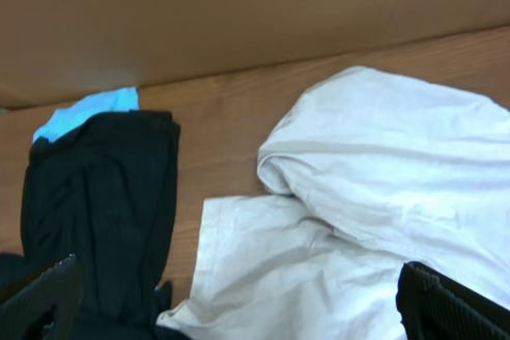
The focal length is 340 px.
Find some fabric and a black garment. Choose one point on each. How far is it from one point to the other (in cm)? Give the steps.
Fabric: at (117, 101), depth ≈ 62.0 cm
Black garment: at (98, 205), depth ≈ 52.7 cm
Offset in the image plane ≈ 17.9 cm
Depth offset = 62.0 - 52.7 = 9.3 cm
Distance = √(offset in the image plane² + depth offset²) = √(17.9² + 9.3²) = 20.2 cm
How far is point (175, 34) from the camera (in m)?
0.492
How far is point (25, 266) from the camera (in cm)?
51.5
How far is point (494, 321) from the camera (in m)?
0.062
